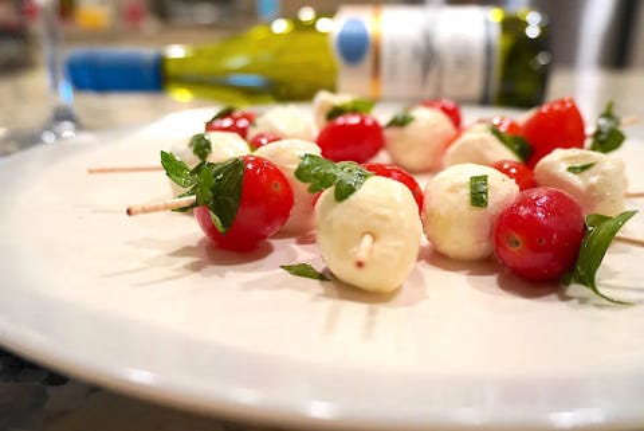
The green glass bottle seen at x=346, y=58 and the bottle label seen at x=416, y=51: distance in cm? Round it. Spell it out.
Answer:
four centimetres
From end to end, how long is the green glass bottle seen at x=346, y=58 in cm? Round it. Spell it out.
Answer:
twenty-seven centimetres
The bottle label seen at x=416, y=51: how long in cm? Round it. Spell it out.
Answer:
nine centimetres
How far does the camera sit from the wooden skewer seen at x=122, y=169 in cm? Round it. Spell it out.
Answer:
forty centimetres
